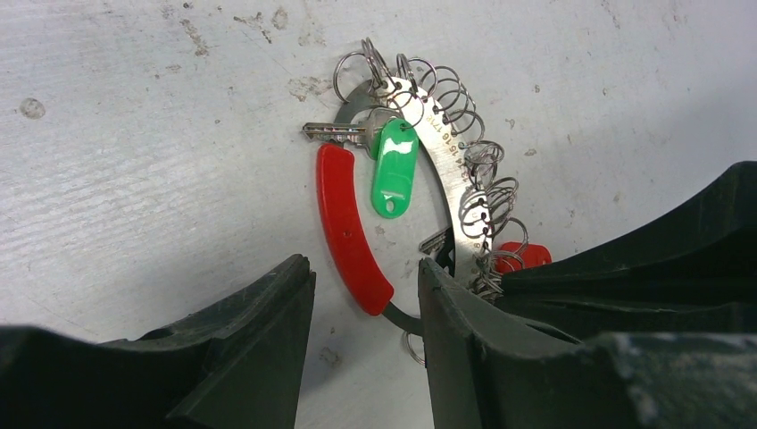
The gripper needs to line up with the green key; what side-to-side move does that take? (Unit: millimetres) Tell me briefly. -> 13mm to the right, more or less.
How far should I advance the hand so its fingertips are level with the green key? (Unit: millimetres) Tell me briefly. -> Approximately 54mm.
